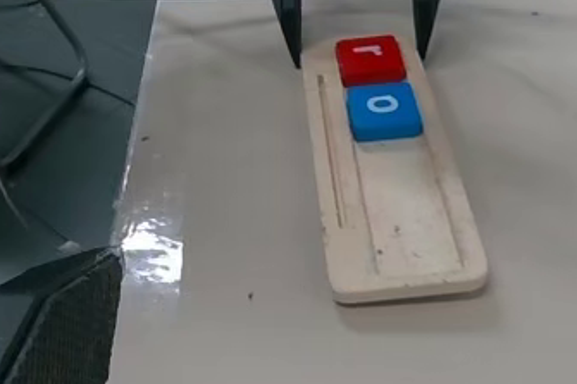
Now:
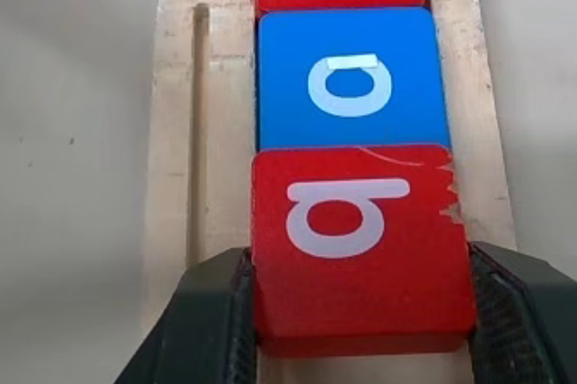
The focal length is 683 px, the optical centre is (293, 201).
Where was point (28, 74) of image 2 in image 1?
[314, 111]
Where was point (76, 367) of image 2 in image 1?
[350, 192]
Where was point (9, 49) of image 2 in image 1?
[304, 104]
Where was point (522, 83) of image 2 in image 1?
[511, 122]
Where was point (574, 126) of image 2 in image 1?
[533, 135]
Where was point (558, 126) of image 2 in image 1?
[527, 135]
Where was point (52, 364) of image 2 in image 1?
[340, 191]
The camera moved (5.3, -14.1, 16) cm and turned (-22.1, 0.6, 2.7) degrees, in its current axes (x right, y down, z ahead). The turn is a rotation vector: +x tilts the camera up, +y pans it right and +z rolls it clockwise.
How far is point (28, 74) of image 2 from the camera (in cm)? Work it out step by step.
Same point in image 1: (314, 111)
Lens distortion: small
Corrected for the turn = (314, 111) rotated by (22.1, -0.6, -2.7) degrees = (297, -188)
Shift in x = 297 − 28 = 269 px
Pixels from centre = 297 − 293 = 4 px
Depth = (focal length × move right − pixels from centre × move ahead) ÷ shift = (683 × 5.3 − 4 × 16) ÷ 269 = (3619.9 − 64) ÷ 269 = 3555.9 ÷ 269 = 13.2 cm
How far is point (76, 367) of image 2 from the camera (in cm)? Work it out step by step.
Same point in image 1: (350, 192)
Lens distortion: small
Corrected for the turn = (350, 192) rotated by (22.1, -0.6, -2.7) degrees = (340, -90)
Shift in y = -90 − 367 = -457 px
Pixels from centre = -90 − 201 = -291 px
Depth = (focal length × move down − pixels from centre × move ahead) ÷ shift = (683 × (-14.1) − (-291) × 16) ÷ (-457) = (-9630.3 − (-4656)) ÷ (-457) = -4974.3 ÷ (-457) = 10.9 cm
